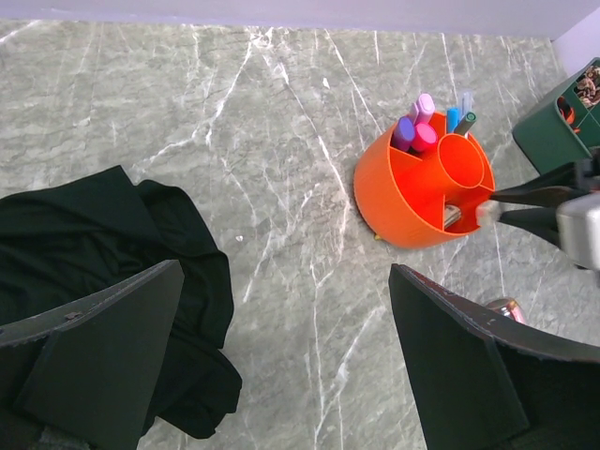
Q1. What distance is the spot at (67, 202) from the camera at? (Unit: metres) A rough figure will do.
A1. Looks like 0.31 m.

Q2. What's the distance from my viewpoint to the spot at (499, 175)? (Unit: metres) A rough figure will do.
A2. The depth is 0.58 m.

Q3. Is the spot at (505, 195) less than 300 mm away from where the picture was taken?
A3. Nope.

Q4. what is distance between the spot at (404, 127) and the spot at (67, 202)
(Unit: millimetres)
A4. About 312 mm.

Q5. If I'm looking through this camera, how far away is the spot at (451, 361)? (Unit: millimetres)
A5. That's 90 mm.

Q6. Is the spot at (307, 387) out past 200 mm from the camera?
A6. Yep.

